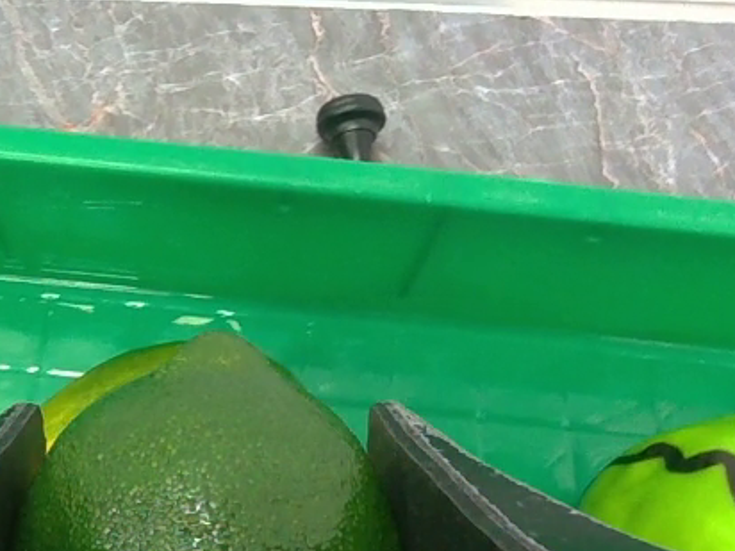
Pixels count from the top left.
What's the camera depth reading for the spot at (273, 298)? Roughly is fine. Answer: ~242 mm
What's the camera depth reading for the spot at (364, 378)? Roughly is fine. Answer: ~241 mm
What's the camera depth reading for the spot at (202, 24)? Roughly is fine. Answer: ~302 mm
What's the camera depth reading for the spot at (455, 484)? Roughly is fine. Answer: ~101 mm
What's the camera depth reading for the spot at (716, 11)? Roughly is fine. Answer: ~367 mm
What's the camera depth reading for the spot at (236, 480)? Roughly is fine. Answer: ~102 mm
